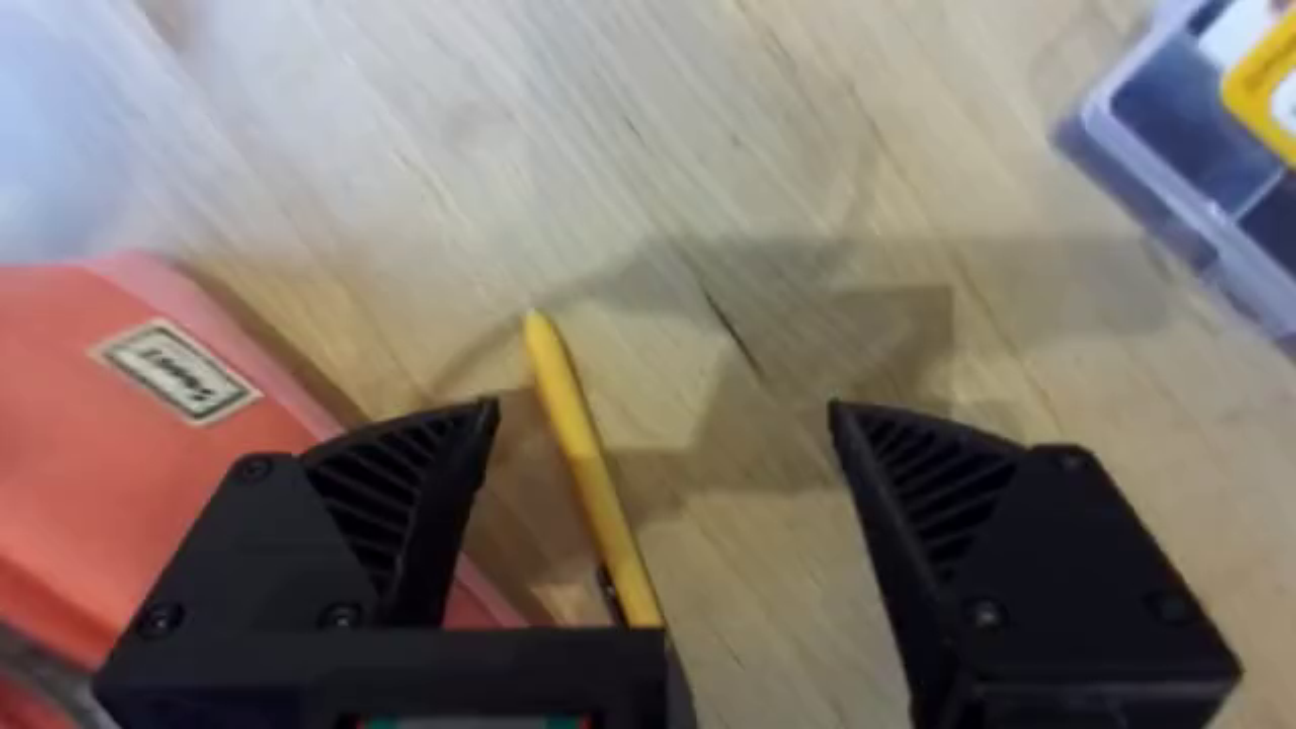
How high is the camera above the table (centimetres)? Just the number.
22.9
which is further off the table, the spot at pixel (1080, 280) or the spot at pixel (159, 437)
spot at pixel (159, 437)
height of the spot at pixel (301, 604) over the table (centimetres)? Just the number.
14.6
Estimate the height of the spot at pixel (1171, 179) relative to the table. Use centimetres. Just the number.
3.1
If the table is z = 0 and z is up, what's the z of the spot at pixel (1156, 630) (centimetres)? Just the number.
14.4
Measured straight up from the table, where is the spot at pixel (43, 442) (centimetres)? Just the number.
7.0
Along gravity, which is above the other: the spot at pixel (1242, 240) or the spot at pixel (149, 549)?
spot at pixel (149, 549)
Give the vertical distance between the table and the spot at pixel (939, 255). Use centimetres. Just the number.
0.0
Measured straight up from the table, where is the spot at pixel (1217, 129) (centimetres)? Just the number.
3.5
